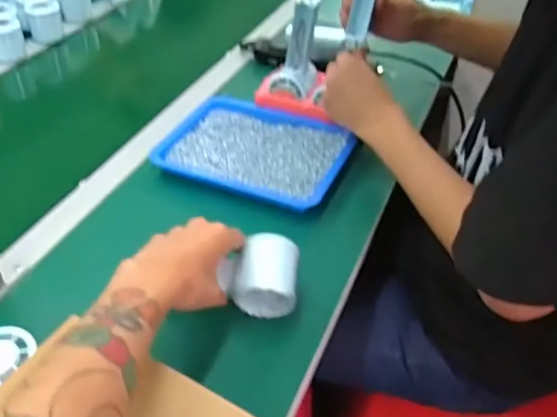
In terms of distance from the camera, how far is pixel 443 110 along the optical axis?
1.014 m

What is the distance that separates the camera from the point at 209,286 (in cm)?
47.6

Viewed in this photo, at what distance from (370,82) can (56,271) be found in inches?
15.82

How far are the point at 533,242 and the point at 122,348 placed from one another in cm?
35.5

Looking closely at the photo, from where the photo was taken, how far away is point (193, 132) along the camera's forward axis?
2.487 feet

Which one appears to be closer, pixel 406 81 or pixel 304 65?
pixel 304 65

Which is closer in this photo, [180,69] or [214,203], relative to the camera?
[214,203]

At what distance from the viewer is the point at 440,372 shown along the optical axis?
26.88 inches

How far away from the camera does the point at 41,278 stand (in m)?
0.577

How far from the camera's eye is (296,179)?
2.238ft

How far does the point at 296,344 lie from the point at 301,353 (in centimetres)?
1.0

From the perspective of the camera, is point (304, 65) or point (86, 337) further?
point (304, 65)

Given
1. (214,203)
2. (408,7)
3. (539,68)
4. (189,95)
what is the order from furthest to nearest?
1. (189,95)
2. (408,7)
3. (214,203)
4. (539,68)

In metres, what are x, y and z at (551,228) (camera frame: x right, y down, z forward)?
(0.221, 0.016, 0.486)

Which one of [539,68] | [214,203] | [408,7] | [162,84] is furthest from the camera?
[162,84]

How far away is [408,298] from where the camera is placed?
27.01 inches

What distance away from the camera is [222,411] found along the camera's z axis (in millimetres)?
379

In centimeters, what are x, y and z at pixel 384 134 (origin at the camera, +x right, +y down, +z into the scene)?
(11.5, -8.0, 63.8)

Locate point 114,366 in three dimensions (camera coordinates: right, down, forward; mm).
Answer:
(-88, 85, 305)

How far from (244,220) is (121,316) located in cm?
32.5

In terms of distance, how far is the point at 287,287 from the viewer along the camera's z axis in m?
0.517

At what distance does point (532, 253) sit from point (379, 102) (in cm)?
23.2

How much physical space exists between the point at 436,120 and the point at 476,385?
496mm
